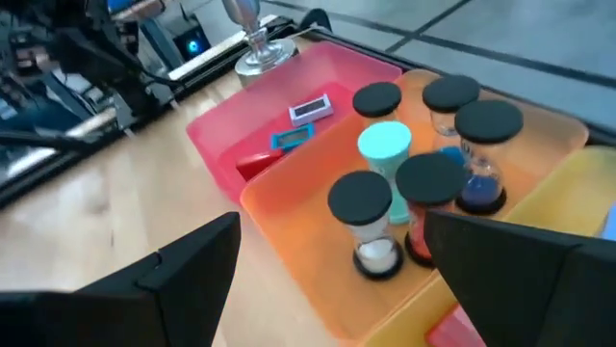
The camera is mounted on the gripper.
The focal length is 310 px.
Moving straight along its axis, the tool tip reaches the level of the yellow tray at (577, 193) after 135 millimetres.
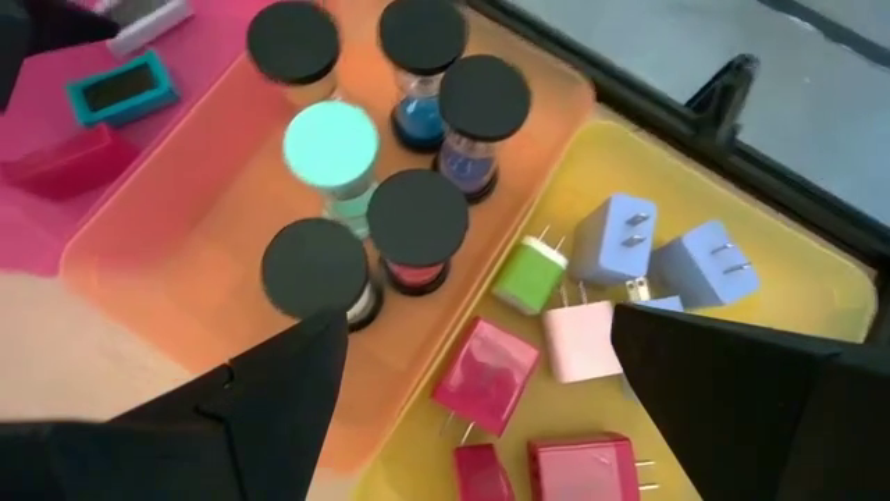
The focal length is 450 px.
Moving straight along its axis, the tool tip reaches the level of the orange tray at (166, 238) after 169 millimetres.
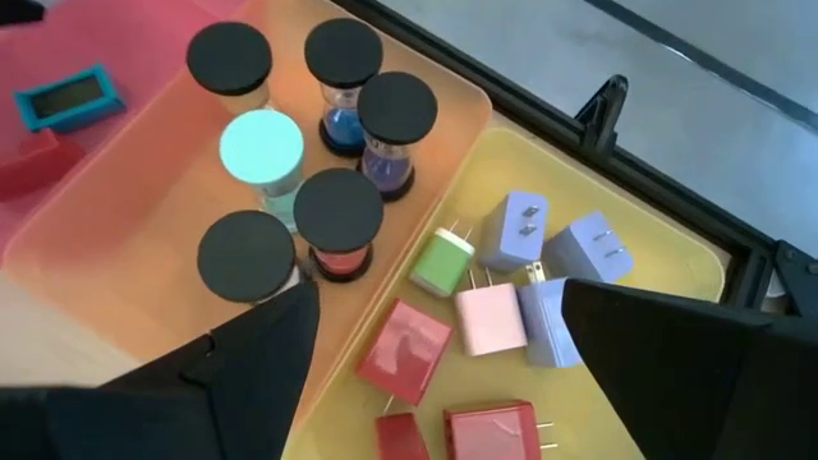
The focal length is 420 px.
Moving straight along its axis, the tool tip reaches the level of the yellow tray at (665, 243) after 171 millimetres.
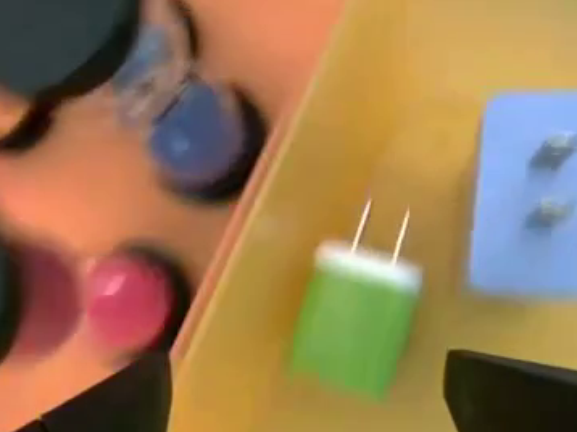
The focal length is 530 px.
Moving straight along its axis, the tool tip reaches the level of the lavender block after 18 millimetres.
